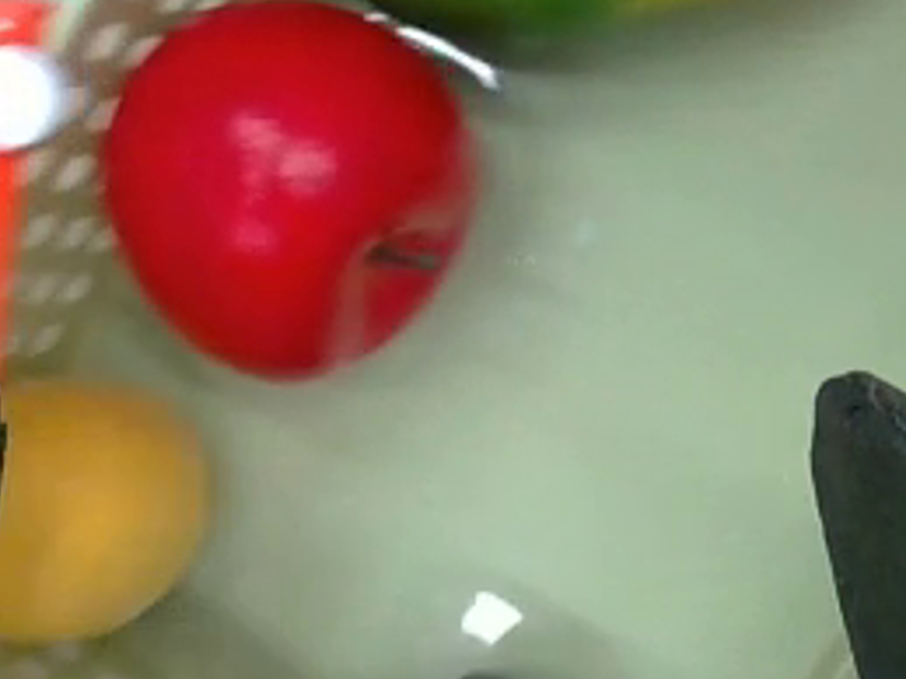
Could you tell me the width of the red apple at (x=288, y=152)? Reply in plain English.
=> A grasp on the red apple at (x=288, y=152) requires a jaw opening of about 7.7cm.
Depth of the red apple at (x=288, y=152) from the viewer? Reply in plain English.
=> Relative to the camera, the red apple at (x=288, y=152) sits at a depth of 26.2cm.
